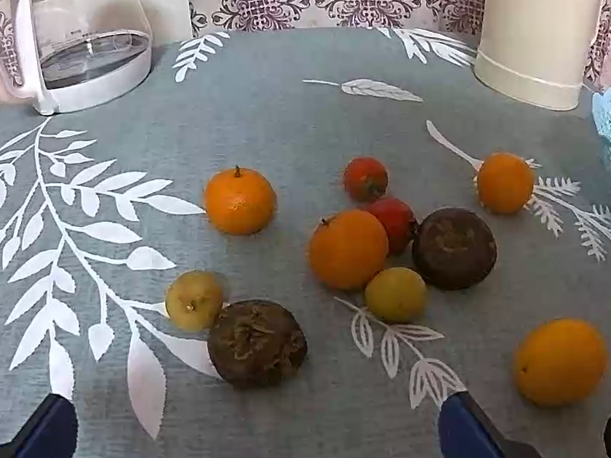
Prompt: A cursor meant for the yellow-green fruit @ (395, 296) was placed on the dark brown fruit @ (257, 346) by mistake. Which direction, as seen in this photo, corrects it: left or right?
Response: right

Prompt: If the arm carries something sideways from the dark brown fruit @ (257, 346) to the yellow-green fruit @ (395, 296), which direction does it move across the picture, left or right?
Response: right

